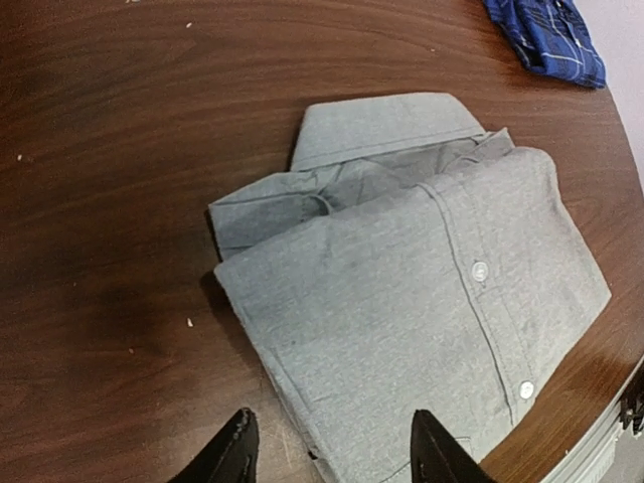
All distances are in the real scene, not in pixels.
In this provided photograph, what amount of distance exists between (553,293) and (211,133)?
10.04 inches

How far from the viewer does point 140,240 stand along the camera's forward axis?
0.168 meters

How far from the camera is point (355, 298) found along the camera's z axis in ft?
0.550

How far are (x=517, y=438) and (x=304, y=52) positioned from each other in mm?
377

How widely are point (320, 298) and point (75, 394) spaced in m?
0.152

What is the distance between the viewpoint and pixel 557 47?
30.5cm

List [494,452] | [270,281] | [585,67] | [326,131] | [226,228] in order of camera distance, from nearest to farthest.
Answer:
[270,281], [226,228], [326,131], [494,452], [585,67]

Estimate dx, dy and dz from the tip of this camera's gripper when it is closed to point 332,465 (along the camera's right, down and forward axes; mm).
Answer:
(0, 58, 60)

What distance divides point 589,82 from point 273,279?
1.791 feet

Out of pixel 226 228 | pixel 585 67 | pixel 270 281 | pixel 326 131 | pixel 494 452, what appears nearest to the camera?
pixel 270 281

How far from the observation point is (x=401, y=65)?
0.247 meters

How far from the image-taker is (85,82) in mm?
159

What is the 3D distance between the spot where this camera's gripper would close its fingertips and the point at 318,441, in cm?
7.5

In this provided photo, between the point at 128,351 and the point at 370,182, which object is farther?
the point at 370,182

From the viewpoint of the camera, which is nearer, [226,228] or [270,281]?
[270,281]

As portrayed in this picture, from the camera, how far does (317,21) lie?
0.224m

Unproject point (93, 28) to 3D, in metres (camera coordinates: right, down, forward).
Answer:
(-0.167, -0.157, 0.162)

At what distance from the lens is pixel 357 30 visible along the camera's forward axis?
0.776 feet

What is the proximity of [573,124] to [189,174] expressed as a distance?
0.452 m

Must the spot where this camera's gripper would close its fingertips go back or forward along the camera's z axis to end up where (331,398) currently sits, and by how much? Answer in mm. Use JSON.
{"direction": "forward", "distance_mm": 67}

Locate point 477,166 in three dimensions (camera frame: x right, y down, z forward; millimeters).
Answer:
(96, -56, 203)

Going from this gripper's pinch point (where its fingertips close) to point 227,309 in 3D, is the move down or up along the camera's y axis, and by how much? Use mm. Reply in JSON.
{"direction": "up", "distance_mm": 21}

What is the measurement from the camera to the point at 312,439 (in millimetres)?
155

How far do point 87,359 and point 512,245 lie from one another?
10.75 inches

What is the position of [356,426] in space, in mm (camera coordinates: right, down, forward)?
(14, 91, 161)

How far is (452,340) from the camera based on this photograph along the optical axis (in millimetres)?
184

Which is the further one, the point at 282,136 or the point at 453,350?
the point at 282,136
